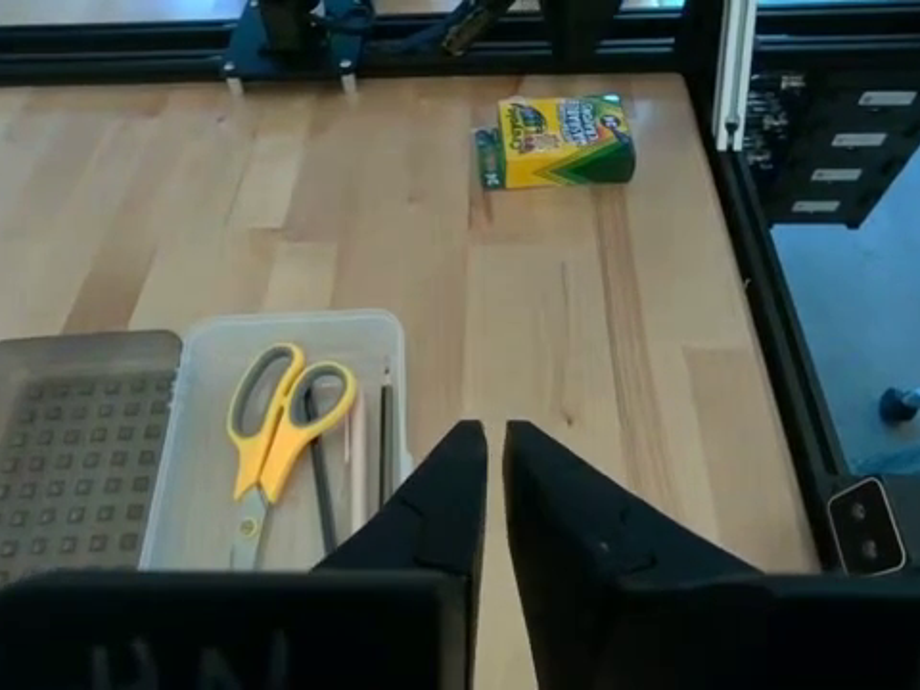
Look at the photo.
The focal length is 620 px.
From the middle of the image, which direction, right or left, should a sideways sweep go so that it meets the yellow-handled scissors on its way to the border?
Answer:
left
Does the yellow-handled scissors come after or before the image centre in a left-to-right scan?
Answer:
before
